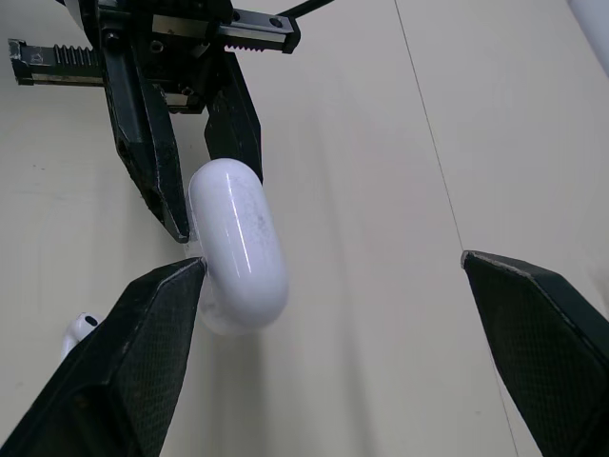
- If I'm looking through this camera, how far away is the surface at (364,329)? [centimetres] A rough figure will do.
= 24
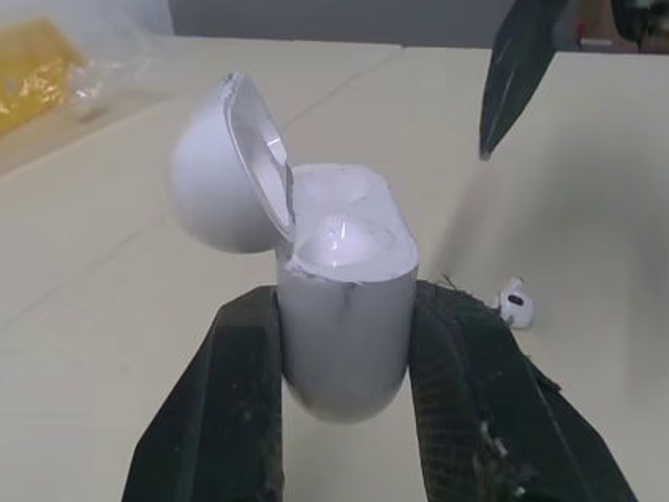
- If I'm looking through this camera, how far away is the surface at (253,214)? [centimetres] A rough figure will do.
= 8
